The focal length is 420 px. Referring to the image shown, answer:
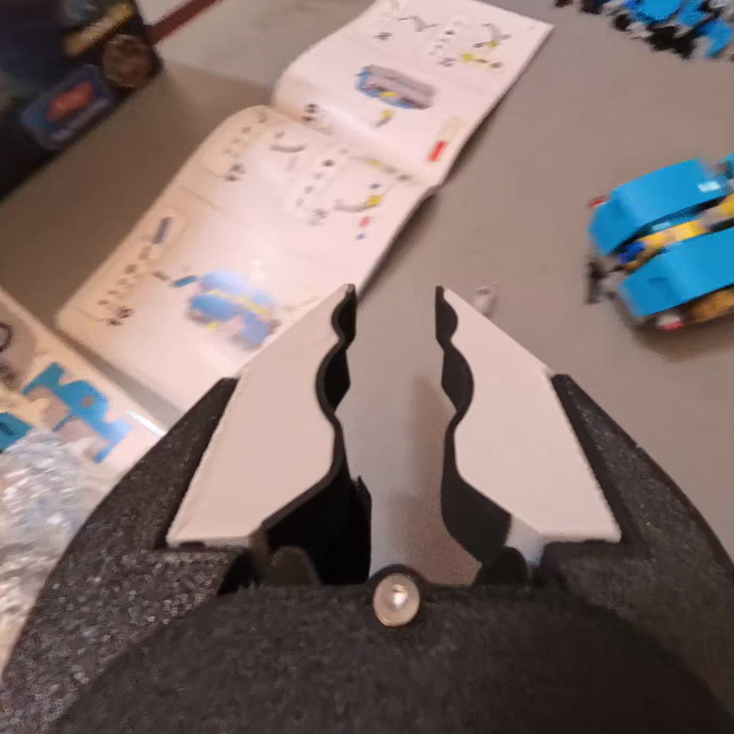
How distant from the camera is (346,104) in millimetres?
254

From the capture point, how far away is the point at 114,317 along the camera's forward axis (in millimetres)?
227

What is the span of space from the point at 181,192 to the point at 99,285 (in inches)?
2.63

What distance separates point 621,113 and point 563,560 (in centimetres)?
32.4

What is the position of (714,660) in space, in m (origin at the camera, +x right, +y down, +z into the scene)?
(0.042, 0.035, 0.050)

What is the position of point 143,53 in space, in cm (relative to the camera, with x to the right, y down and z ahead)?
(-14.6, -21.0, 27.0)

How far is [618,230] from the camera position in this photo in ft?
0.612

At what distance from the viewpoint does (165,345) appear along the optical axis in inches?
8.71

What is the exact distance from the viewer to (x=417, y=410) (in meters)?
0.208

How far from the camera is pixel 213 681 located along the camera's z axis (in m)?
0.050

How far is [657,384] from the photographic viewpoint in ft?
0.670

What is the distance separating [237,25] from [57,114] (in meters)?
0.146

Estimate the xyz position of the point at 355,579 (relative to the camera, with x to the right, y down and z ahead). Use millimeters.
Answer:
(-3, 88, 188)

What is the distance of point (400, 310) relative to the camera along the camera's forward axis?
224 millimetres

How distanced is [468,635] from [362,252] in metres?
0.194

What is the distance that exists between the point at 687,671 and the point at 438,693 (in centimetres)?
2.8

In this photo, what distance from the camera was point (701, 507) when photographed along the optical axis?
187 mm
